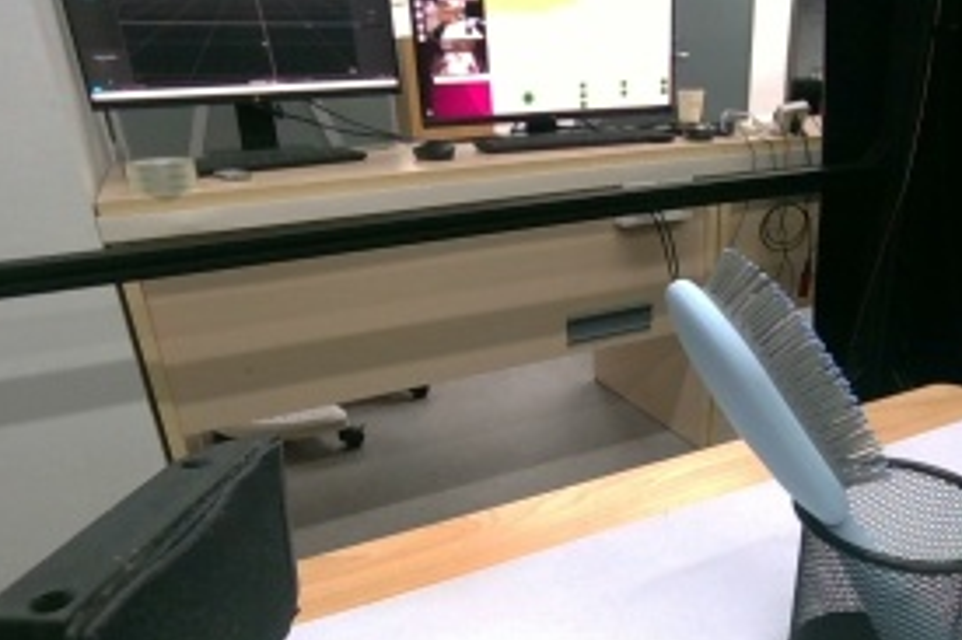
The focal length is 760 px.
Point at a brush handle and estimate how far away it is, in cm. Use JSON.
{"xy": [725, 361], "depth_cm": 26.4}
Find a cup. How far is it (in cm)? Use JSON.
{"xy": [893, 589], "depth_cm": 30.2}
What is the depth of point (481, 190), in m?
1.390
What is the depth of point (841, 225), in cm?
148.3
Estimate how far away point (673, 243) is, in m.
1.654
